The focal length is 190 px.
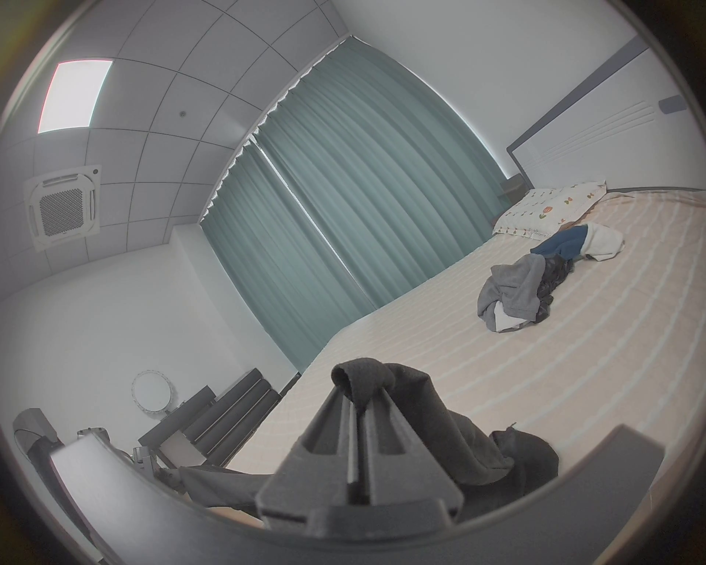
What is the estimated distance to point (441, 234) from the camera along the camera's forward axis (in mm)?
1542

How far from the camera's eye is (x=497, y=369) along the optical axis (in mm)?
350

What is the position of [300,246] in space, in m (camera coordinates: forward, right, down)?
(2.019, -0.569, -0.396)

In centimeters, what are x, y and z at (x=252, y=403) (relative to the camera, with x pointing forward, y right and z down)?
(189.7, -120.5, 144.8)

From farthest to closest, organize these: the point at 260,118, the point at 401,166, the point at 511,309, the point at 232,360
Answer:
the point at 232,360 > the point at 260,118 > the point at 401,166 > the point at 511,309

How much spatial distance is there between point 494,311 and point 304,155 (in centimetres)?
206.7

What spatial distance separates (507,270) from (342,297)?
1680 millimetres

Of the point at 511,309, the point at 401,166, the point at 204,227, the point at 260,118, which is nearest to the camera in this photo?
the point at 511,309

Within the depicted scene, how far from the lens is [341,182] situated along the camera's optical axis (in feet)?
5.51

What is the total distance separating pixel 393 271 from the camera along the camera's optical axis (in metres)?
1.77

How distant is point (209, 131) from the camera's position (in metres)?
1.39

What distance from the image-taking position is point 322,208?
71.48 inches

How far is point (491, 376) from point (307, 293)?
6.578ft

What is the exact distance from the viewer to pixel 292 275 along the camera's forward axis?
2.16m

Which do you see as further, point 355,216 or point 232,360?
point 232,360

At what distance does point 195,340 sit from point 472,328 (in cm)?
274.7

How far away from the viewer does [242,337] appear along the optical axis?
7.515 feet

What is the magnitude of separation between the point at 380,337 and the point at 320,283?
47.98 inches

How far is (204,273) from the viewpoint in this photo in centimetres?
225.1

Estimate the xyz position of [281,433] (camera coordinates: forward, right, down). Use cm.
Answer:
(65.0, -30.3, 63.9)

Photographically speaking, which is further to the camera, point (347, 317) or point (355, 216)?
point (347, 317)

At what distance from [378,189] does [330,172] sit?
0.52 metres

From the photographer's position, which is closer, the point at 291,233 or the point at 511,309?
the point at 511,309
